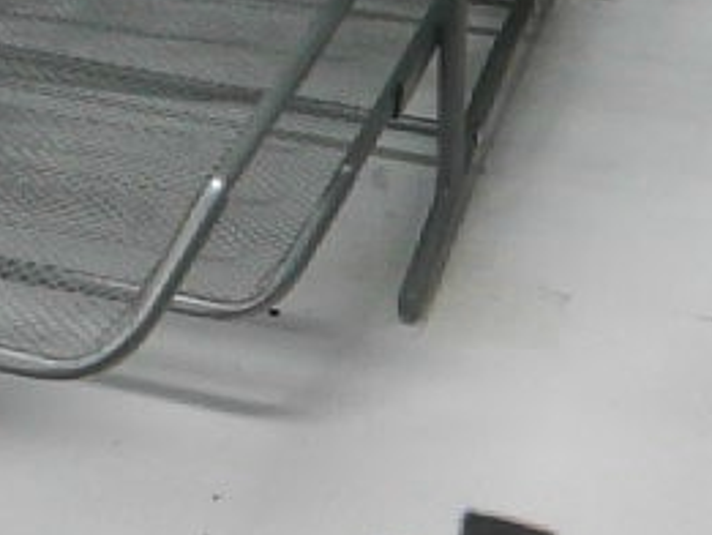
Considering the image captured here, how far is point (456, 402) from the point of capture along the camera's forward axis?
0.44 m

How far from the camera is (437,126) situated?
0.53 m

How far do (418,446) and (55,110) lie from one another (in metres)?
0.23

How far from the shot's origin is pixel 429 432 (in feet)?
1.42

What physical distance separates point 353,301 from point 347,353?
0.086 ft

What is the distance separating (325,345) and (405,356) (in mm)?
28

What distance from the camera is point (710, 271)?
1.579 feet

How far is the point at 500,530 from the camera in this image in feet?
0.36

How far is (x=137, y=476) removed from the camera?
0.42 m

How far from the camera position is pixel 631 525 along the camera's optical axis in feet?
1.31

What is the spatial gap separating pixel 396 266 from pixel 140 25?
182 millimetres

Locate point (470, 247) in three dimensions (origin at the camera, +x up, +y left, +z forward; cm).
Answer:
(0.8, -4.3, 49.8)

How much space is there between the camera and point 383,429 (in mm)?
433

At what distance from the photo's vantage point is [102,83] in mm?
566

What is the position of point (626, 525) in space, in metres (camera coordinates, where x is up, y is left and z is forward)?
(-0.077, -0.081, 0.399)

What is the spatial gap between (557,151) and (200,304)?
0.19 metres

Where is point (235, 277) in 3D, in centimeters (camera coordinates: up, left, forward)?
(-0.3, 3.9, 43.7)
